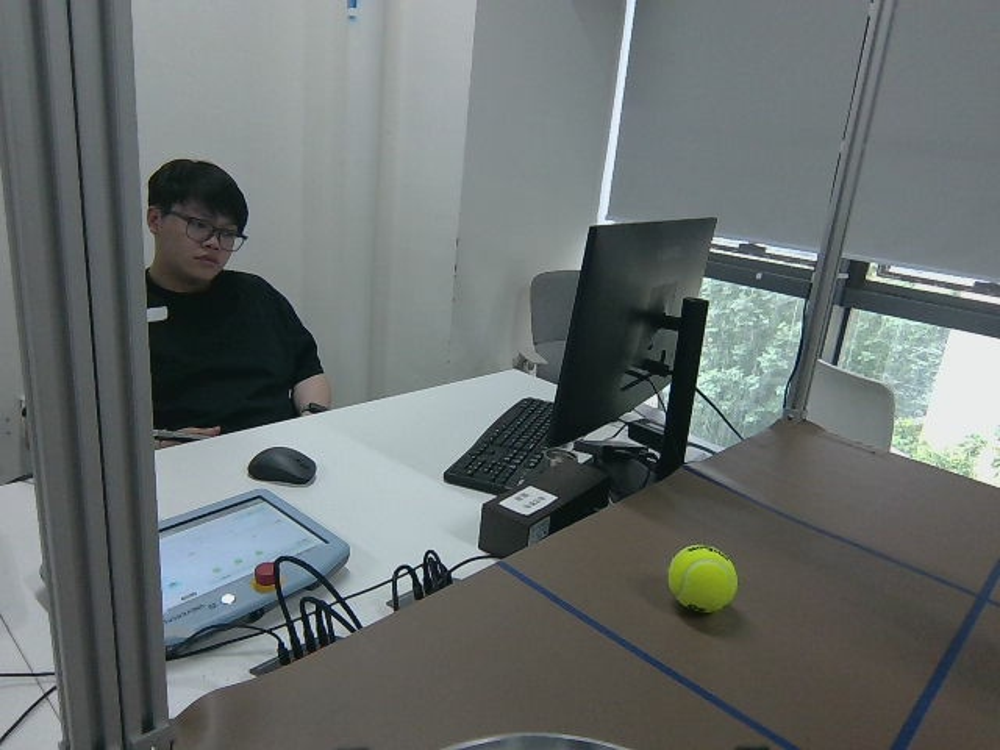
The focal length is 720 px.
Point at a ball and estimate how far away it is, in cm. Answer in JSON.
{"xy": [703, 582], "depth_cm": 72.4}
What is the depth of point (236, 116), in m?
2.246
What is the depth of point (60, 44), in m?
0.374
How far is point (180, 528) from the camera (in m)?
0.935
